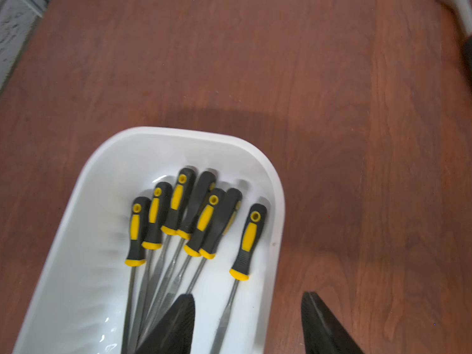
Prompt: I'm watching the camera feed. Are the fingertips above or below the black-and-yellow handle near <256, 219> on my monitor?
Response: Below

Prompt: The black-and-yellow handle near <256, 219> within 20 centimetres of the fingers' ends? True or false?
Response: True

